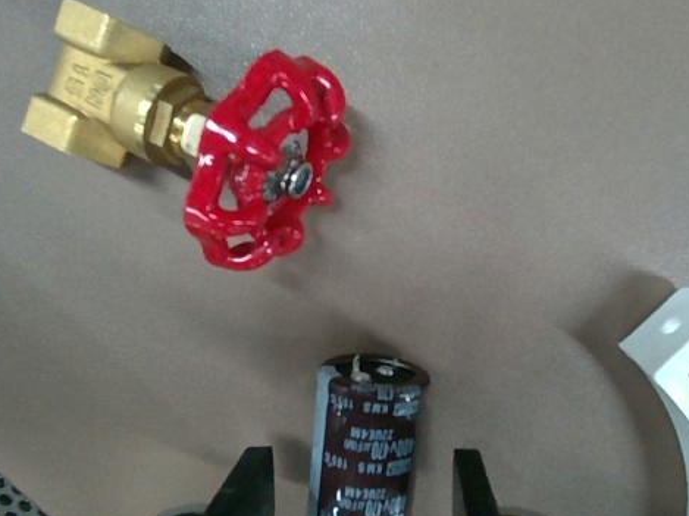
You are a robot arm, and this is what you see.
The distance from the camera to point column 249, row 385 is 17.1 cm.
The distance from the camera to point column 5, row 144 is 16.7 cm.
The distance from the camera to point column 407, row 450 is 14.7 cm.
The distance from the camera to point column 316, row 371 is 16.9 cm.
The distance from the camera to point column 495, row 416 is 16.6 cm.
